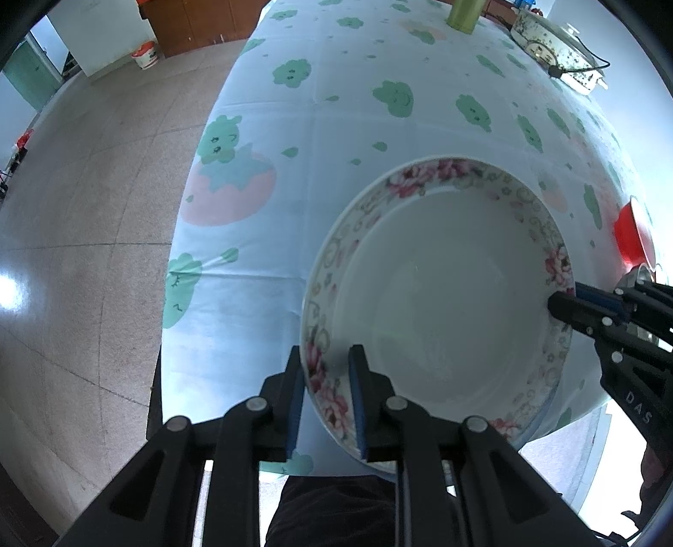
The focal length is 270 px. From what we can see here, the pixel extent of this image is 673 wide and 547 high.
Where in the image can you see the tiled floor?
(87, 200)

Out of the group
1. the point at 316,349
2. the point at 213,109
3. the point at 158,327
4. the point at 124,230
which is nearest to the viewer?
the point at 316,349

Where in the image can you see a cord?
(555, 71)

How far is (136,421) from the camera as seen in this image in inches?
32.65

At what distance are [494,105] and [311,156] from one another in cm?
26.1

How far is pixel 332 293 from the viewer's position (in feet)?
0.397

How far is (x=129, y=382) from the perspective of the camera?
2.864 ft

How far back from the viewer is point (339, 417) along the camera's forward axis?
109 millimetres

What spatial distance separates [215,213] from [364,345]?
0.151 metres

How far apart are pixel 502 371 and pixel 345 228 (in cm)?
13.5

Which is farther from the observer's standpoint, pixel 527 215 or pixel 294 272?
pixel 294 272

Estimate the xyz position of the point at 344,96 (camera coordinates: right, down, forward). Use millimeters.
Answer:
(9, -183, 227)

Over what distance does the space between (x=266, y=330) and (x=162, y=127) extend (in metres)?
1.795

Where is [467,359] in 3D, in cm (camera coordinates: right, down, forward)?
(8.0, 5.1, 14.0)

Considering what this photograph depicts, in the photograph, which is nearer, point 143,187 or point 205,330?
point 205,330

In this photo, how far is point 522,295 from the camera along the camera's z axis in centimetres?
14.3

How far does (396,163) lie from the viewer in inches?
8.13

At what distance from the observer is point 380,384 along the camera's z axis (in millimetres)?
90

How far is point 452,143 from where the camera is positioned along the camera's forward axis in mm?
218
